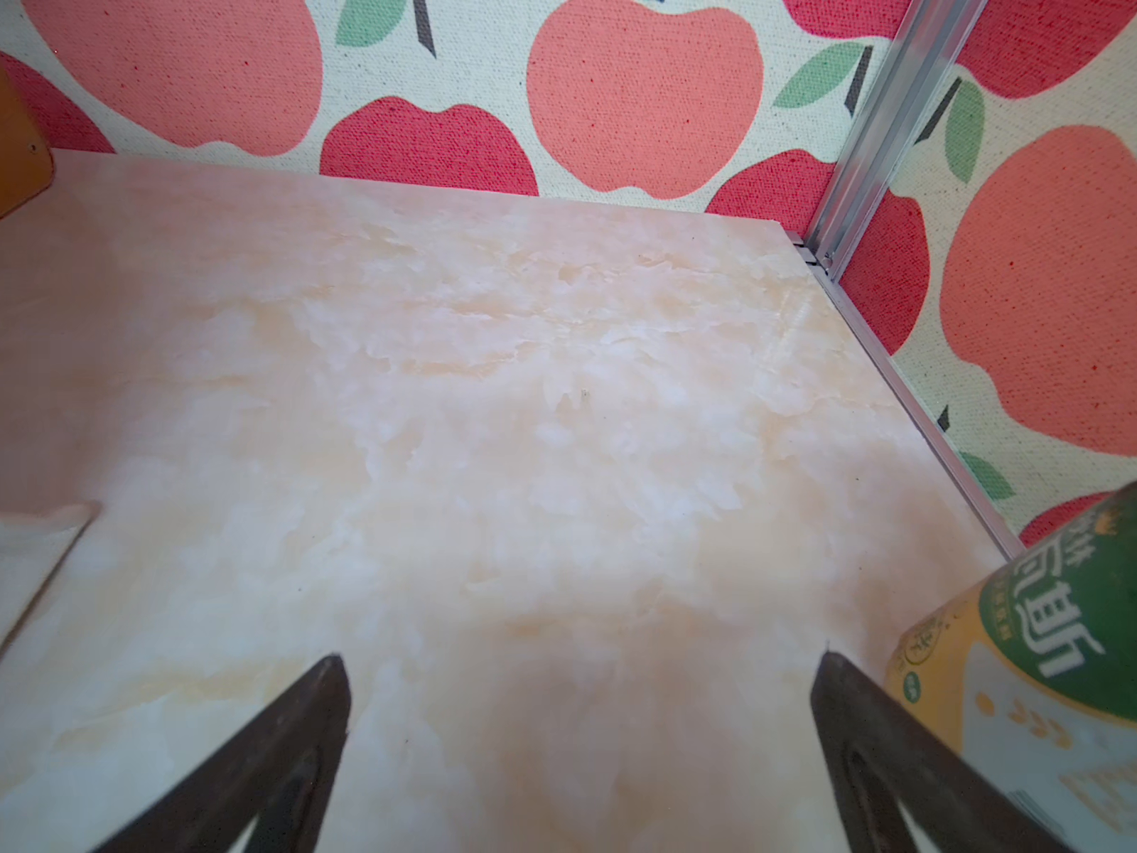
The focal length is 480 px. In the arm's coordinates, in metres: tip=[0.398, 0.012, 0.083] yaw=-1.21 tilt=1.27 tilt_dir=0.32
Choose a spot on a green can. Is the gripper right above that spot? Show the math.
Green can: at (1108, 664)
Spot straight below the gripper: (550, 771)
Offset right in the picture ≈ 0.114 m
Offset up in the picture ≈ 0.006 m
Picture right, in the arm's axes = (cos(yaw), sin(yaw)) = (cos(-1.21), sin(-1.21)) = (0.353, -0.936)
Picture up, in the arm's axes = (-sin(yaw), cos(yaw)) = (0.936, 0.353)
Move = offset right × picture right + offset up × picture up = 0.114 × (0.353, -0.936) + 0.006 × (0.936, 0.353) = (0.046, -0.105) m
New position = tip + move = (0.398, 0.012) + (0.046, -0.105) = (0.444, -0.093) m
Length of the move = √(0.046² + (-0.105)²) = 0.115 m
Lined up (within 0.02 m)? 0.115 ≥ 0.02, so no
